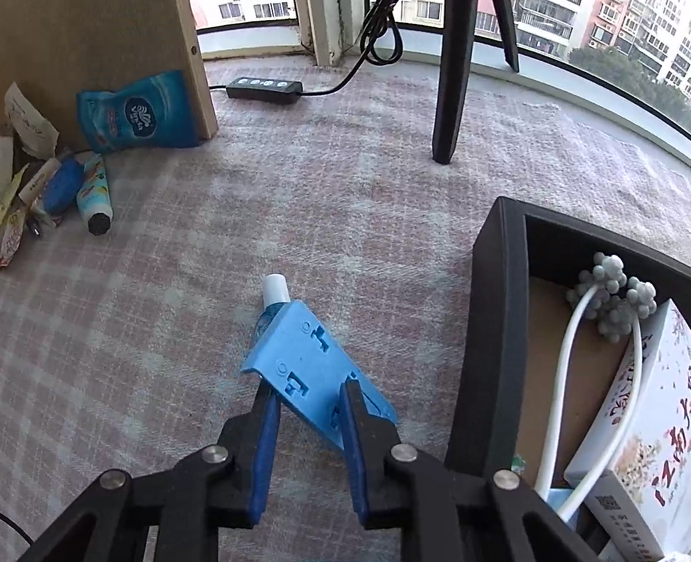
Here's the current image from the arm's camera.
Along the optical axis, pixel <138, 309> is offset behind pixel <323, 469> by 4 cm.
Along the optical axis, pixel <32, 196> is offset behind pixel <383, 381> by 6 cm.
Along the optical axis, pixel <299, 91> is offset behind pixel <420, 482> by 18 cm.
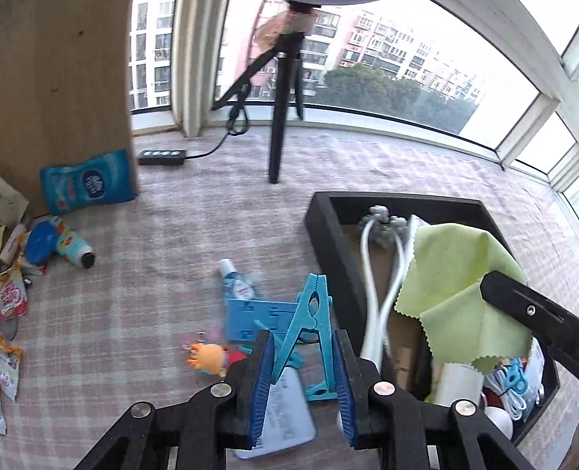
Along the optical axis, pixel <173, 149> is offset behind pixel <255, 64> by 6 cm.
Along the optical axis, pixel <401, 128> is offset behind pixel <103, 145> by 29 cm.
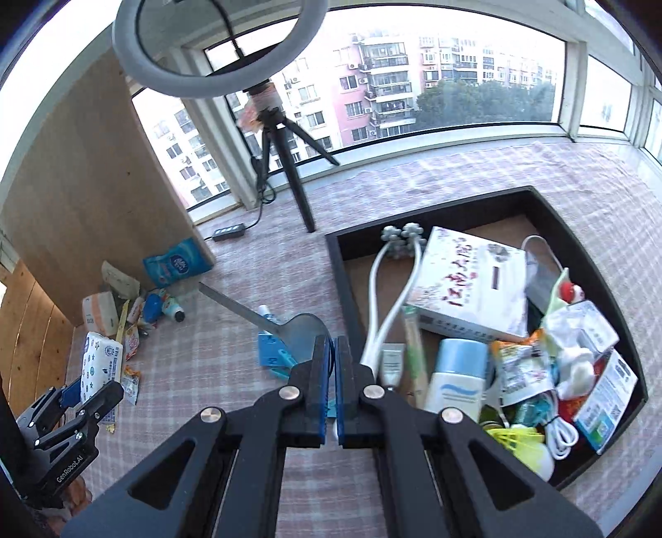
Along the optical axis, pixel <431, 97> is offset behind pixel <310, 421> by 32 cm.
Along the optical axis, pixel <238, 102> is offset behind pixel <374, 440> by 27 cm.
